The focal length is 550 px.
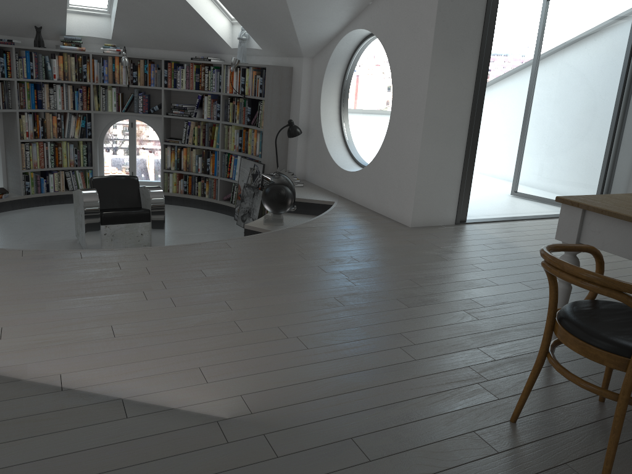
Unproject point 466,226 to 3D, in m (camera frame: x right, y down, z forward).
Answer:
(1.42, 0.06, 5.16)

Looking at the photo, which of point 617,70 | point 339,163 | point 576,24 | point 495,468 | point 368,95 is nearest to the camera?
point 495,468

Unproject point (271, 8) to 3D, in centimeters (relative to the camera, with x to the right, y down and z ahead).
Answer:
(-46, -217, 560)

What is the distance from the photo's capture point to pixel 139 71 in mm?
7547

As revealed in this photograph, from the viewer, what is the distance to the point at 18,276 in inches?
126

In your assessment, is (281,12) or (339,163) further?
(339,163)

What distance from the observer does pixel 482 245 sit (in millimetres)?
4581

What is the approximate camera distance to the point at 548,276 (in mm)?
1982

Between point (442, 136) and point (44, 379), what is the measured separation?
12.3 feet

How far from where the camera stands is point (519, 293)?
354 cm

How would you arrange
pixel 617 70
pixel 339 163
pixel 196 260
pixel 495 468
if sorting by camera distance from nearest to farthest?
1. pixel 495 468
2. pixel 196 260
3. pixel 339 163
4. pixel 617 70

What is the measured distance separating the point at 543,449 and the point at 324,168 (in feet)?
15.5

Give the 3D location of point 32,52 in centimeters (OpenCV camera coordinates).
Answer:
(-358, -213, 691)

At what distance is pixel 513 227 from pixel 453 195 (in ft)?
2.34

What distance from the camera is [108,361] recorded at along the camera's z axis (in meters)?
2.35

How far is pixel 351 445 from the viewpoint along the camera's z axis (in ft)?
6.33

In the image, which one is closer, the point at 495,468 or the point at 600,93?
the point at 495,468

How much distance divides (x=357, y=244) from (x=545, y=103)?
24.3 meters

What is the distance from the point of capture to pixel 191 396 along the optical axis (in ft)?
7.05

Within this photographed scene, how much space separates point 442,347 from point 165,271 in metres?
1.76

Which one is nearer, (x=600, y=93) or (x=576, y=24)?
(x=600, y=93)

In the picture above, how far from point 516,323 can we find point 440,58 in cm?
252

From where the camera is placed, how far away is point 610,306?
208cm
